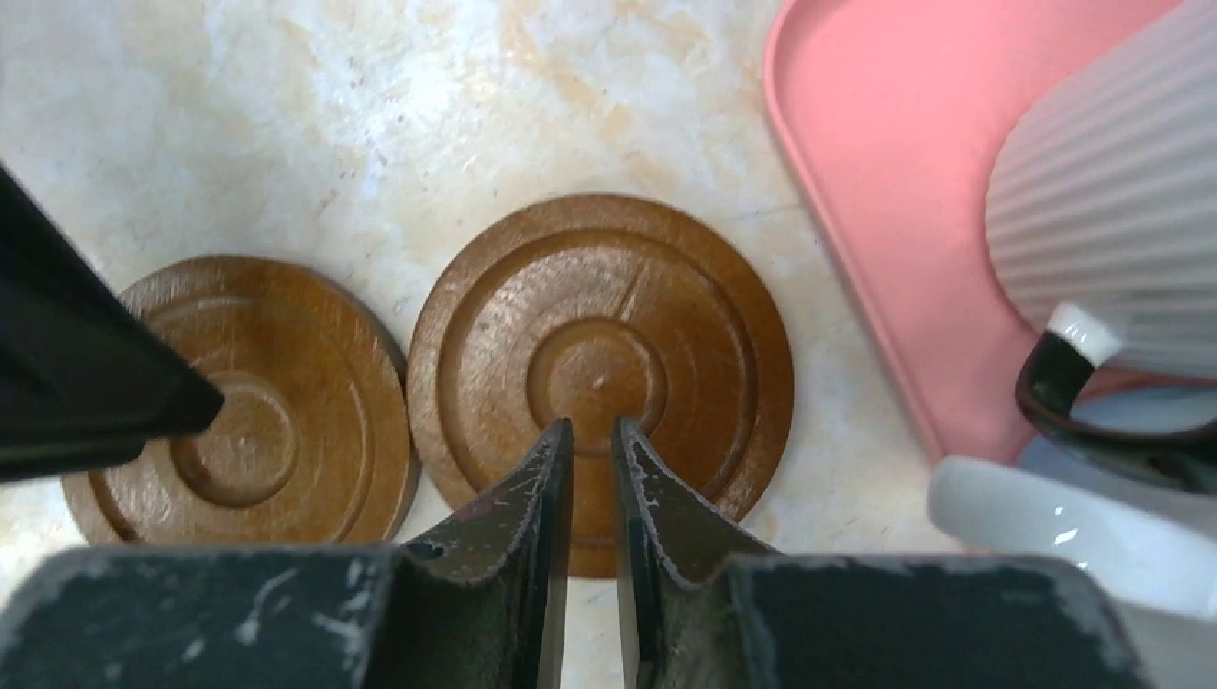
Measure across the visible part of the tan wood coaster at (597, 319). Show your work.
Actual size ≈ 10.9 cm
Edges: (436, 286), (772, 473)
Size in pixels = √((772 − 436)² + (473 − 286)²) = 385 px
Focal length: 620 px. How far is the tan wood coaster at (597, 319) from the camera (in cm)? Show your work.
Distance = focal length × actual size ÷ size in pixels = 620 × 10.9 ÷ 385 = 17.6 cm
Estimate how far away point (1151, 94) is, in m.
0.119
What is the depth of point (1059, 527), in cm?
10.4
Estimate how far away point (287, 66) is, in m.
0.189
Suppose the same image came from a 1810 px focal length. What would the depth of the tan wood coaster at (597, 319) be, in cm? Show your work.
Distance = focal length × actual size ÷ size in pixels = 1810 × 10.9 ÷ 385 = 51.2 cm
